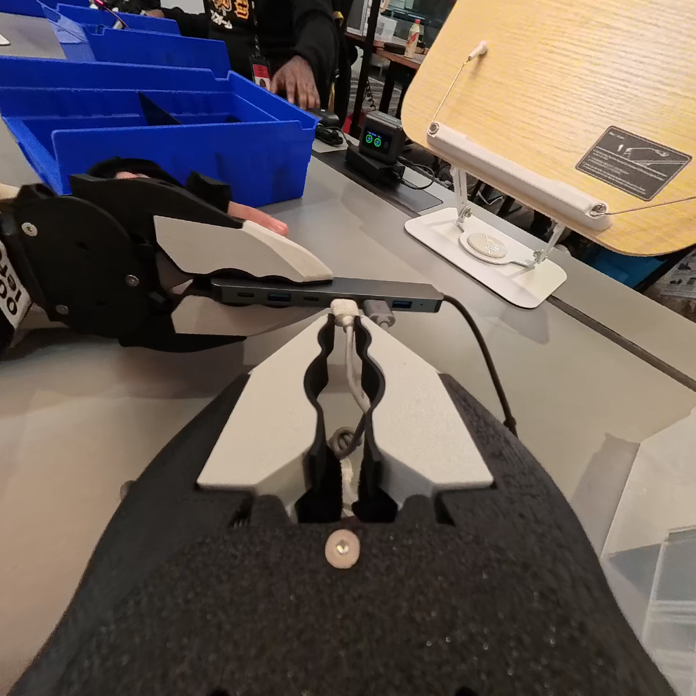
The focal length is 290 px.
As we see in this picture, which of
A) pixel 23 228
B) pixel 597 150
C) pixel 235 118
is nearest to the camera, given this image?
pixel 23 228

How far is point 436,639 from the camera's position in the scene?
4.0 centimetres

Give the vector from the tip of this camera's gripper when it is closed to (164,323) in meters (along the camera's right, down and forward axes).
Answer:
(-0.105, 0.001, 0.016)

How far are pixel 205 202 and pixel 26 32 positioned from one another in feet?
4.200

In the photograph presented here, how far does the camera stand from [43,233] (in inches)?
5.30

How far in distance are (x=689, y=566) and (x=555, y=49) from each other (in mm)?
422

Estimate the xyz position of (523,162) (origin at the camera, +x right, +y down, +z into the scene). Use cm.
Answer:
(18.2, -19.3, 30.3)

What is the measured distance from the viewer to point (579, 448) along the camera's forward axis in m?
0.255

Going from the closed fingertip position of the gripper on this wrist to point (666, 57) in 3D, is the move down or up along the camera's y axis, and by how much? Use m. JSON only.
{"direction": "up", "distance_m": 0.229}

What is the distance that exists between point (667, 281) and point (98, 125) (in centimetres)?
258.0

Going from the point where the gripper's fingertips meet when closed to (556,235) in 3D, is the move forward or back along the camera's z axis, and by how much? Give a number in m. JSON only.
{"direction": "forward", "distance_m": 0.187}

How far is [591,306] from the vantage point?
0.410 m

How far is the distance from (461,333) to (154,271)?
0.284 m

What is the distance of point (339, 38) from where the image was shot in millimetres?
1093

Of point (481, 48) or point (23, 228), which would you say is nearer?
point (23, 228)

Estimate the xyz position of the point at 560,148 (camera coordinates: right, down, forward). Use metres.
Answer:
(0.209, -0.196, 0.287)

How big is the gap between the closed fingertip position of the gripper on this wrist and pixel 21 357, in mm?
248

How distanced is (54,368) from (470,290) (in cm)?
41.8

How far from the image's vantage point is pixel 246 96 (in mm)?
451

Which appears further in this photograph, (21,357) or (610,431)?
(610,431)

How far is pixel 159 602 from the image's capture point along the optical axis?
0.044m

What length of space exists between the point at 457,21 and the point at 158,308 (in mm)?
445

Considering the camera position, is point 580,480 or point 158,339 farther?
point 580,480

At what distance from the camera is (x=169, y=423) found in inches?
8.06

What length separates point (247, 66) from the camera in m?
0.961

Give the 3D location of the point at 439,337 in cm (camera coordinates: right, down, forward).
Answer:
(9.8, -1.1, 31.3)

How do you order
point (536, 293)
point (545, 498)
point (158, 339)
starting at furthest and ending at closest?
point (536, 293) > point (158, 339) > point (545, 498)
